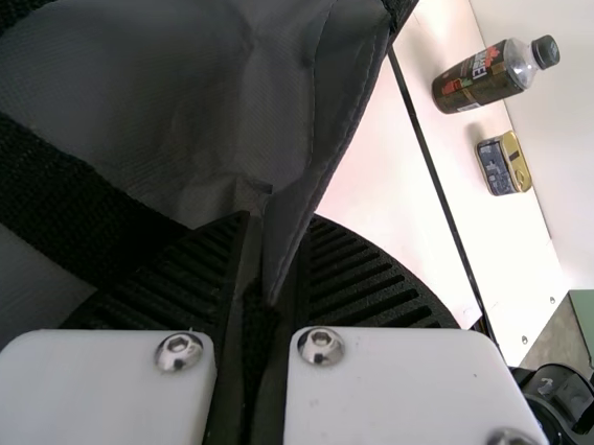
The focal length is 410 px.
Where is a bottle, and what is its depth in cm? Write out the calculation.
Position in the image: (502, 71)
Endpoints: (484, 50), (507, 96)
Apparent span = √((507 − 484)² + (96 − 50)²) = 51 px
True span ≈ 7.1 cm
Depth = focal length × true span ÷ apparent span = 410 × 7.1 ÷ 51 = 57.1 cm
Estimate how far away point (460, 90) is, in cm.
58.4
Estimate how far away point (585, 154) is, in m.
0.70
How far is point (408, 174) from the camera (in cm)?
53.7
